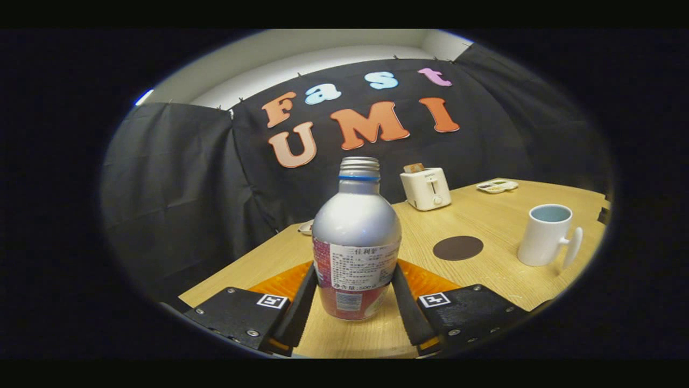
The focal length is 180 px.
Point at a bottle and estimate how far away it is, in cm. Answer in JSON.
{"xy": [356, 245], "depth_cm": 10.3}
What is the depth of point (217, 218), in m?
0.878
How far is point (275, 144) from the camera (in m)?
1.026
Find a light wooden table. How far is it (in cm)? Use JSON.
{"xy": [484, 281], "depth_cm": 16.3}
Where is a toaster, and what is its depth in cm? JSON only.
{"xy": [426, 187], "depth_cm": 59.0}
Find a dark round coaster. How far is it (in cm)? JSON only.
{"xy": [457, 247], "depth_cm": 28.9}
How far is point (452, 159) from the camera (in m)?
0.878
